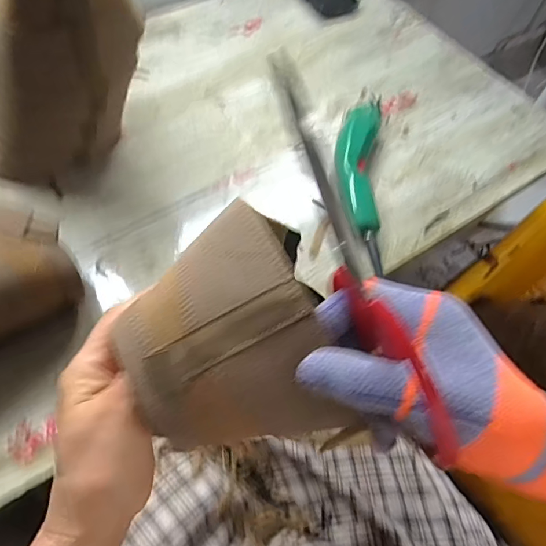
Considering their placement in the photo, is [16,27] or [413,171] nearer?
[16,27]

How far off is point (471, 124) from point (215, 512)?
0.637m

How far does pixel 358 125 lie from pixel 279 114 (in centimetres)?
13.3

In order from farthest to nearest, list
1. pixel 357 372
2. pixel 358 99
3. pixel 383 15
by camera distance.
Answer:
1. pixel 383 15
2. pixel 358 99
3. pixel 357 372

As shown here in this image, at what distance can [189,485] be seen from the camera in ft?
1.304

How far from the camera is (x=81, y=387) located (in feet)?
0.744

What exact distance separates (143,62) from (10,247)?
0.447 metres

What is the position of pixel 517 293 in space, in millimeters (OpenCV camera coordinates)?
(571, 50, 1038)

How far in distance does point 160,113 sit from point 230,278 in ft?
1.675

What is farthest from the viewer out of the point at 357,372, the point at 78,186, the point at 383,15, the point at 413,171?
the point at 383,15

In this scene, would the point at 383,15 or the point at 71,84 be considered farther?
the point at 383,15

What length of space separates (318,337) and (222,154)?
45.5 cm

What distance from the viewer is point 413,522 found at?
425 millimetres

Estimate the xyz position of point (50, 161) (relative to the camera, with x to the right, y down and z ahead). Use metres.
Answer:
(-0.263, -0.131, 0.517)

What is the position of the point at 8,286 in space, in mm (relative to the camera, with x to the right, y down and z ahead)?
(-229, 12, 373)

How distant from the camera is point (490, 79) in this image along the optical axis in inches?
29.44

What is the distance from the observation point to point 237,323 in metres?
0.214

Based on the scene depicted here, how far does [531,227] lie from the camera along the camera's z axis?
2.656ft

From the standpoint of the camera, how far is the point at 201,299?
0.721ft

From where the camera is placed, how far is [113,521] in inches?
8.40

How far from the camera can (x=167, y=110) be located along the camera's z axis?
656 millimetres

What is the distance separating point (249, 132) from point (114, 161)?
0.636ft

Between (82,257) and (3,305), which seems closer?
(3,305)
